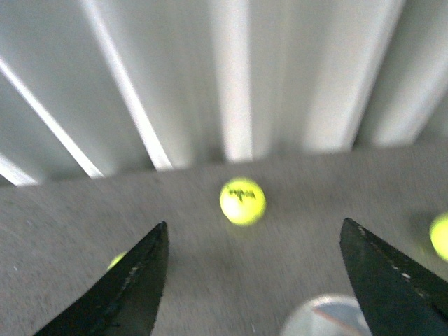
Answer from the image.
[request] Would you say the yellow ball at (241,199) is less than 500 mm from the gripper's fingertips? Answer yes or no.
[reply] yes
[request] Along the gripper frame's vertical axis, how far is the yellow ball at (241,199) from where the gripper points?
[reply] 179 mm down
